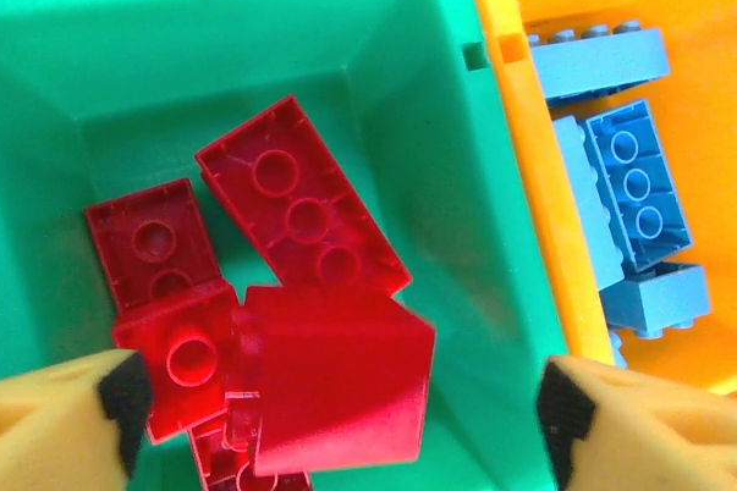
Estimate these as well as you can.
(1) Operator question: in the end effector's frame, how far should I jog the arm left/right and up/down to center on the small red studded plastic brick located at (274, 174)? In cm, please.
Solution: To line the gripper up with the small red studded plastic brick located at (274, 174) in its own frame, it should move 1.9 centimetres left and 2.0 centimetres up.
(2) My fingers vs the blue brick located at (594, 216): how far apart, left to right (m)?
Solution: Centering the tool tip on the blue brick located at (594, 216) calls for a sideways translation of 0.091 metres right.
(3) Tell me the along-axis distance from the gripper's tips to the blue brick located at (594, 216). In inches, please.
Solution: The axial distance from the jaws to the blue brick located at (594, 216) is 3.3 inches.
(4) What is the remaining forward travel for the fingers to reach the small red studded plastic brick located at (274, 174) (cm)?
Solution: The remaining forward travel before the fingers are even with the small red studded plastic brick located at (274, 174) is 5.4 centimetres.
